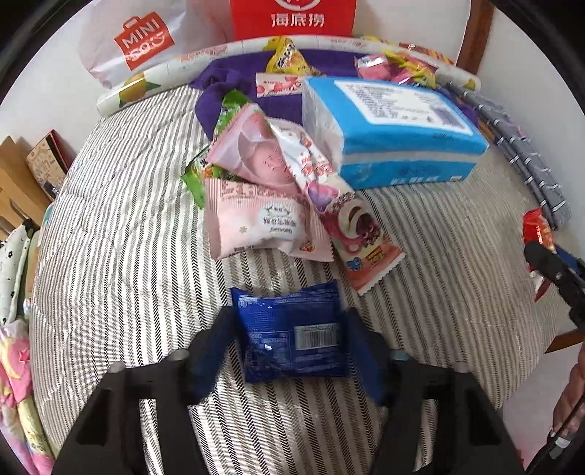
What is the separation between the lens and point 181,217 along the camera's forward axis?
0.15m

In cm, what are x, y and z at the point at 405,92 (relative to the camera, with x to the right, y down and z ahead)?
(10.1, -14.1, 13.7)

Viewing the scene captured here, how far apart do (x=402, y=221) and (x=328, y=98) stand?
0.336 feet

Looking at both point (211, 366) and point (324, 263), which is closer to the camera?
point (211, 366)

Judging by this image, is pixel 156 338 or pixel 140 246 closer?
pixel 156 338

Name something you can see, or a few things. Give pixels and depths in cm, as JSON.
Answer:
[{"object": "dark blue snack packet", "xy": [290, 333], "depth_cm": 10.5}, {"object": "blue tissue pack", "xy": [387, 128], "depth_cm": 11.3}]

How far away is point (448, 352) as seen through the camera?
110mm

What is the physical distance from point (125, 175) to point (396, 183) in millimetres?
260

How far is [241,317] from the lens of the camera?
0.11 m

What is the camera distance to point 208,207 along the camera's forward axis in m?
0.12

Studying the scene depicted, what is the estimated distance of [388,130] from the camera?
0.371 ft

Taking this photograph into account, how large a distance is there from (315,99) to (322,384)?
0.18 metres

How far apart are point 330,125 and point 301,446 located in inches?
7.58

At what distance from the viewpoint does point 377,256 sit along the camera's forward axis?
0.13m

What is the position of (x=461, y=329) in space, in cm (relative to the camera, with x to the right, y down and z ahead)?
(12.1, 5.2, 11.6)

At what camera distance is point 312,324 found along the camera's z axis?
10.7 cm

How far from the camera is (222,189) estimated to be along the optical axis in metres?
0.12
